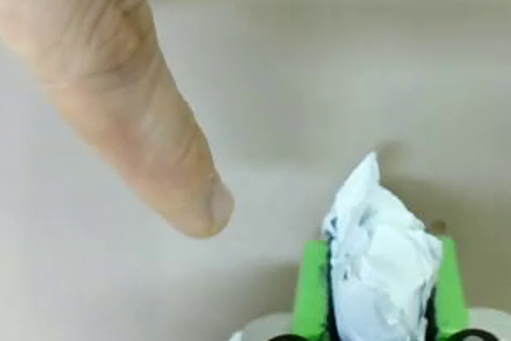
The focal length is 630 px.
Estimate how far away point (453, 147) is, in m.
0.160
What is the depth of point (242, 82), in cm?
16.4
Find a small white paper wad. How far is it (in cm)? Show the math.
Position in the image: (377, 237)
Edge pixels: (331, 286), (436, 275)
Span in pixels = √((436 − 331)² + (286 − 275)²) = 106 px
Real span ≈ 2.2 cm
Distance from the camera = focal length × real span ÷ span in pixels = 630 × 2.2 ÷ 106 = 13.1 cm
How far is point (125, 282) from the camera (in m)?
0.167
